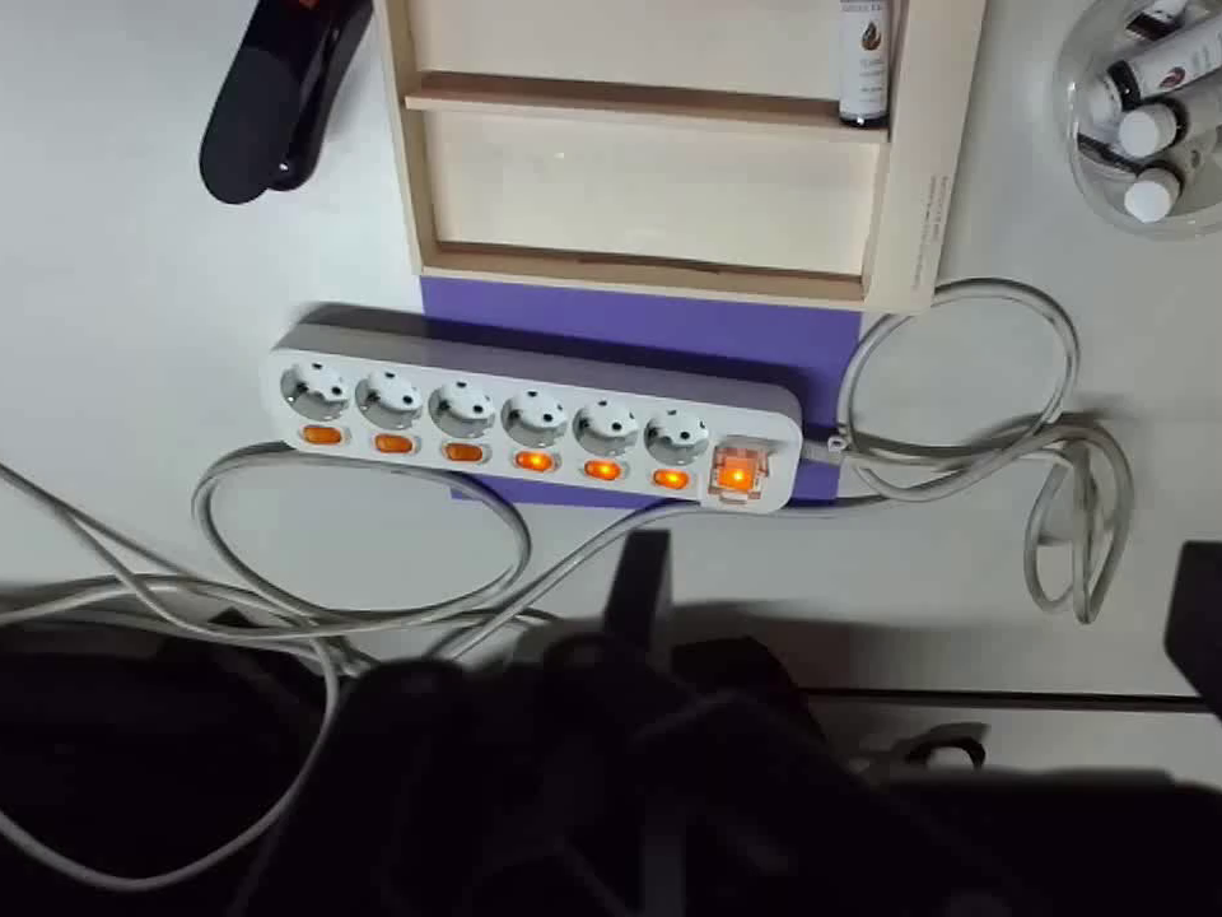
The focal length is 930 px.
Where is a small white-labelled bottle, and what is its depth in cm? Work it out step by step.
Location: (1151, 199)
Edge pixels: (1134, 218), (1202, 135)
Apparent size = sqrt((1202 - 1134)**2 + (218 - 135)**2) = 107 px
Actual size ~ 5.5 cm
Distance from the camera = focal length * actual size / apparent size = 930 * 5.5 / 107 = 47.8 cm
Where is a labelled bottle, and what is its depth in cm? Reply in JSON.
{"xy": [1220, 40], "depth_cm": 42.7}
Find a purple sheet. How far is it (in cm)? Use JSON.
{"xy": [778, 345], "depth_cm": 56.5}
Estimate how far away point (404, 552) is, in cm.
66.1
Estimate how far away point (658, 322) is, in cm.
55.7
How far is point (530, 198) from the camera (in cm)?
51.2
